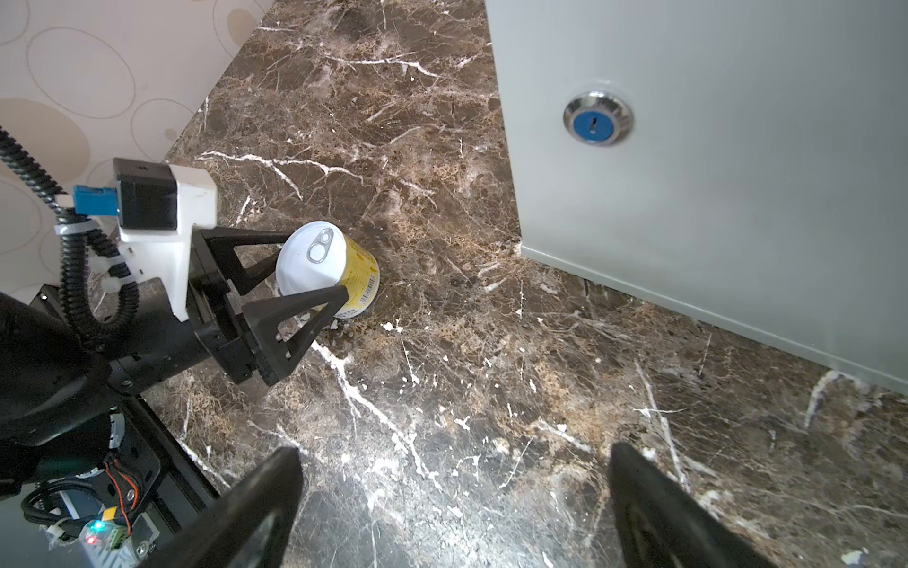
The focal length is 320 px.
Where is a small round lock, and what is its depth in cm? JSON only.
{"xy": [597, 115], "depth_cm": 12.2}
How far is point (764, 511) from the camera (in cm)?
20.8
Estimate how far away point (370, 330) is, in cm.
32.3
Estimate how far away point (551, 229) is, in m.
0.232
